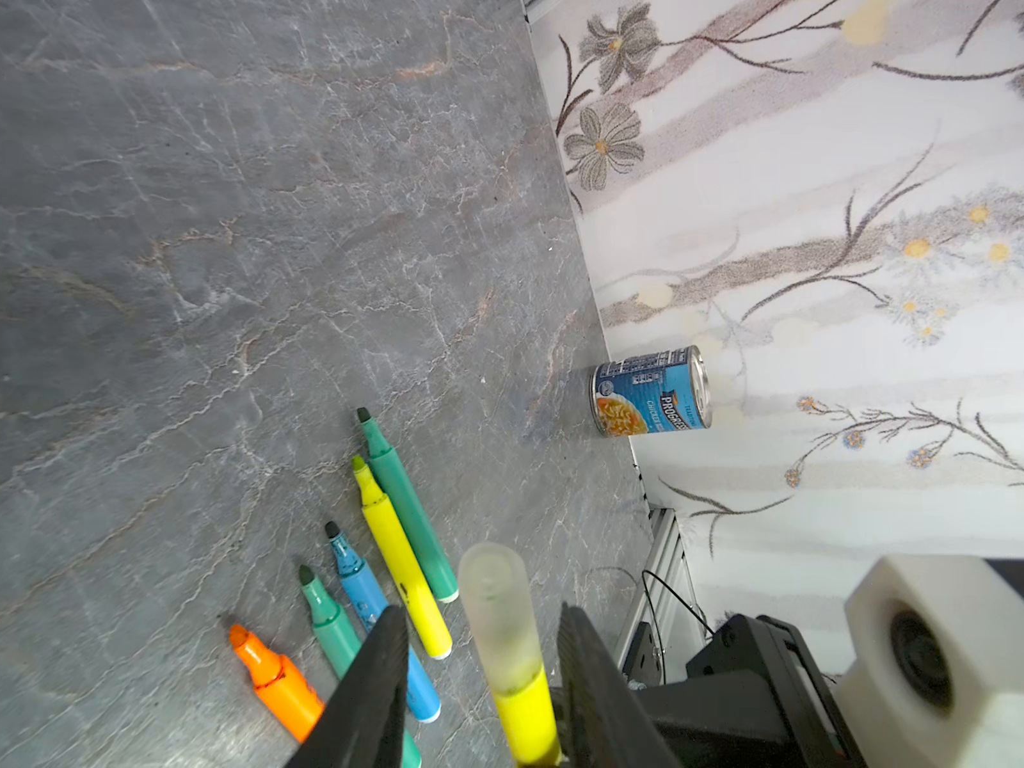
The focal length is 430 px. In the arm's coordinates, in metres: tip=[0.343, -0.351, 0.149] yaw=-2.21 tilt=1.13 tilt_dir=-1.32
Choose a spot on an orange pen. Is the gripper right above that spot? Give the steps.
Orange pen: pixel (283, 689)
Where the gripper would land: (211, 585)
Gap right in the picture ≈ 0.029 m
Gap up in the picture ≈ -0.039 m
Picture right, in the arm's axes = (cos(yaw), sin(yaw)) = (cos(-2.21), sin(-2.21)) = (-0.597, -0.803)
Picture up, in the arm's axes = (-sin(yaw), cos(yaw)) = (0.803, -0.597)
Move = gap right × picture right + gap up × picture up = 0.029 × (-0.597, -0.803) + (-0.039) × (0.803, -0.597) = (-0.049, 0.000) m
New position = tip + move = (0.343, -0.351) + (-0.049, 0.000) = (0.294, -0.351) m
Length of the move = √((-0.049)² + 0.000²) = 0.049 m
Lined up (within 0.02 m)? 0.049 ≥ 0.02, so no
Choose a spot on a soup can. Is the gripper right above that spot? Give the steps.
Soup can: pixel (649, 390)
Where the gripper would land: (211, 585)
Gap right in the picture ≈ 0.365 m
Gap up in the picture ≈ 0.147 m
Picture right, in the arm's axes = (cos(yaw), sin(yaw)) = (cos(-2.21), sin(-2.21)) = (-0.597, -0.803)
Picture up, in the arm's axes = (-sin(yaw), cos(yaw)) = (0.803, -0.597)
Move = gap right × picture right + gap up × picture up = 0.365 × (-0.597, -0.803) + 0.147 × (0.803, -0.597) = (-0.100, -0.381) m
New position = tip + move = (0.343, -0.351) + (-0.100, -0.381) = (0.243, -0.732) m
Length of the move = √((-0.100)² + (-0.381)²) = 0.394 m
Lined up (within 0.02 m)? 0.394 ≥ 0.02, so no
